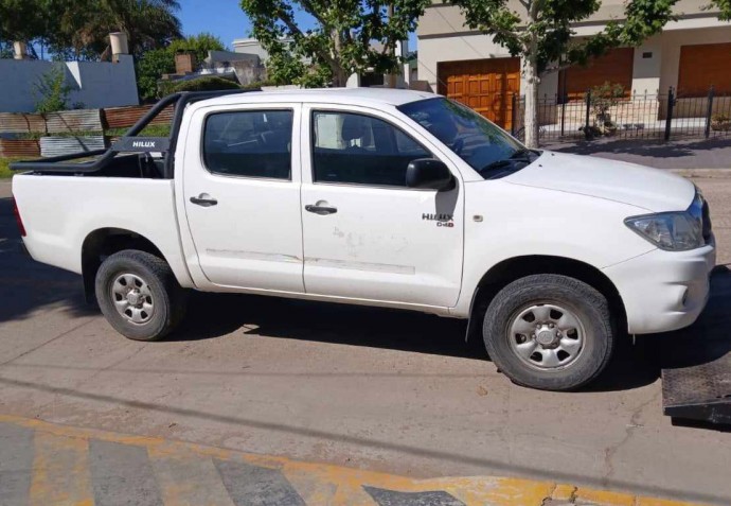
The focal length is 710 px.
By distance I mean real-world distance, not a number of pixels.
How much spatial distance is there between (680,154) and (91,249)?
1334cm

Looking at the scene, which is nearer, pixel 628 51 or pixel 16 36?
pixel 628 51

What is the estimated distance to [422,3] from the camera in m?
12.5

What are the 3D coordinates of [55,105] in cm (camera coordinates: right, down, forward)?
(-982, -467, 2261)

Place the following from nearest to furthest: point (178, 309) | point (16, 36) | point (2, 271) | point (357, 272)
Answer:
point (357, 272) < point (178, 309) < point (2, 271) < point (16, 36)

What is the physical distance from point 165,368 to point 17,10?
4321 cm

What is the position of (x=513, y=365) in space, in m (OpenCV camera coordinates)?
(0.97, 0.74, 4.70)

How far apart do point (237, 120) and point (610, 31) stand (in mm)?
10835

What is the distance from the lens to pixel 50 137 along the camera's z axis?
20.3 meters

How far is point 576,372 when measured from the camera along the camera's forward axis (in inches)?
180

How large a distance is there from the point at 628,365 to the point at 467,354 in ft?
3.80

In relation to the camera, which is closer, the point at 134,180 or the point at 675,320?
the point at 675,320

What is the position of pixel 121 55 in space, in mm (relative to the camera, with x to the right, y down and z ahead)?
(-11620, -9377, 33938)

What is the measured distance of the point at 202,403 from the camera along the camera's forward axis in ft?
16.0

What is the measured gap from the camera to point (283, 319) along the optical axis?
21.3ft

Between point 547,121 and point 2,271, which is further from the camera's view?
point 547,121

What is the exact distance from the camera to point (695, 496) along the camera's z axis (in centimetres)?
351

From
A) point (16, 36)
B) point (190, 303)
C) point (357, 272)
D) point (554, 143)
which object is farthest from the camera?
point (16, 36)

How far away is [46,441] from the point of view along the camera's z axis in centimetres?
442

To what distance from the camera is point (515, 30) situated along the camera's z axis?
51.8ft

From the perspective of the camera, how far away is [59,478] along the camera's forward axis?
395 cm

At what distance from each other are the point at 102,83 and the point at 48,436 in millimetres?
31452

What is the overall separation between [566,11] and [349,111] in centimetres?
1011
